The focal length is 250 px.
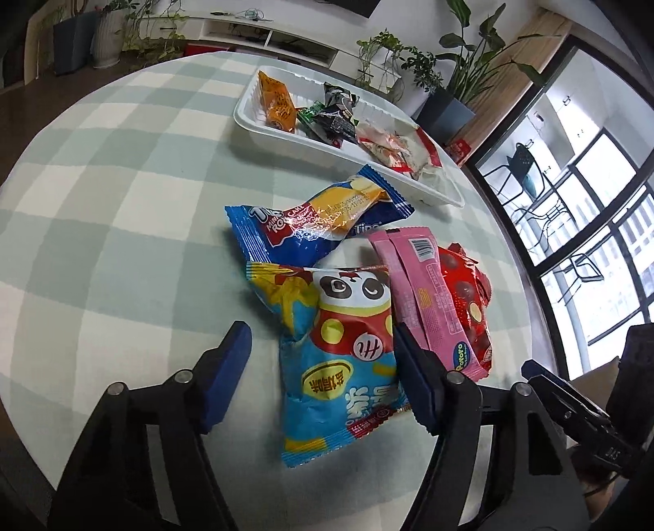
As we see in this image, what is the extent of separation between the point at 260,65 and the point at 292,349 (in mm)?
492

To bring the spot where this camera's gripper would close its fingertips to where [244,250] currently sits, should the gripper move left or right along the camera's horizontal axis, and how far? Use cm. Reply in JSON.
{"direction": "left", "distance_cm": 4.2}

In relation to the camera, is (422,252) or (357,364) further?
(422,252)

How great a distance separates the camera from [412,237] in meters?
0.179

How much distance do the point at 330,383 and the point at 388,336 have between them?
0.033 m

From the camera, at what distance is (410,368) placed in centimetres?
9.0

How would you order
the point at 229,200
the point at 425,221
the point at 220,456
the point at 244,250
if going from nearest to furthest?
1. the point at 220,456
2. the point at 244,250
3. the point at 229,200
4. the point at 425,221

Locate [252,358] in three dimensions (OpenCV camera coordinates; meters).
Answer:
(-0.037, 0.052, 0.130)

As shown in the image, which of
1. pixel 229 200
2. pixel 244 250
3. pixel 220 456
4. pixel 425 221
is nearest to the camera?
pixel 220 456

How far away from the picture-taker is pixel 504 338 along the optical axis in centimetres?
24.0

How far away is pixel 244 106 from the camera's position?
0.638 feet

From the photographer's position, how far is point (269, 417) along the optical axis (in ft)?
0.376

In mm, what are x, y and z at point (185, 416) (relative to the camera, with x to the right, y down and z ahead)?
(-38, 43, 55)

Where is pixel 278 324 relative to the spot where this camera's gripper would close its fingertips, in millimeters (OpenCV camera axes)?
(-24, 1, 16)

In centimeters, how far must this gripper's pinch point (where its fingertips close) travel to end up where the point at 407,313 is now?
5.8

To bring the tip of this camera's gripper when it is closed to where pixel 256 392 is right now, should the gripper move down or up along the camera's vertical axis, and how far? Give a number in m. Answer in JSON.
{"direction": "down", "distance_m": 0.034}

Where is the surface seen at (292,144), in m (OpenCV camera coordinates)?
(-0.023, -0.102, 0.200)

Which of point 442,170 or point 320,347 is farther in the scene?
point 442,170

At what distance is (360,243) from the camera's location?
0.209m

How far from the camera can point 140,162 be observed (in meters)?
0.159

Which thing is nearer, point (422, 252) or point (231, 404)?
point (231, 404)

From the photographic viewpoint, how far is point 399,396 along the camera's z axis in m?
0.100

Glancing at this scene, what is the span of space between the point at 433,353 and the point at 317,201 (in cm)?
11.8

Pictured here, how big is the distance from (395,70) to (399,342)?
2.249m

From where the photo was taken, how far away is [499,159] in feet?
7.185

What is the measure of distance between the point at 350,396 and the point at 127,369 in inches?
4.44

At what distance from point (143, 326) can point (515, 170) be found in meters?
3.131
